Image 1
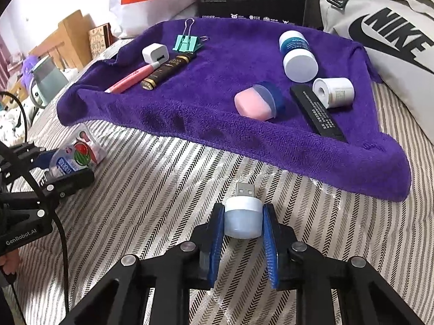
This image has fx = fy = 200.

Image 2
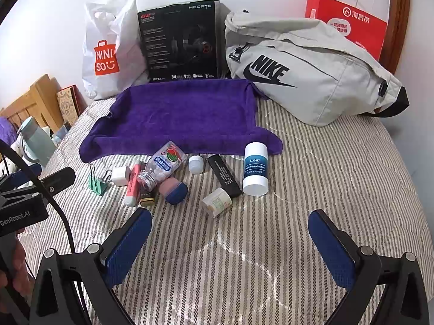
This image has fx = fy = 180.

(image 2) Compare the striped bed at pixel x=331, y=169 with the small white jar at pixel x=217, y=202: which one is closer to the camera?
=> small white jar
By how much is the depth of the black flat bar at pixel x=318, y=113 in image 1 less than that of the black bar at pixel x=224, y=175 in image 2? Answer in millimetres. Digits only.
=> 119
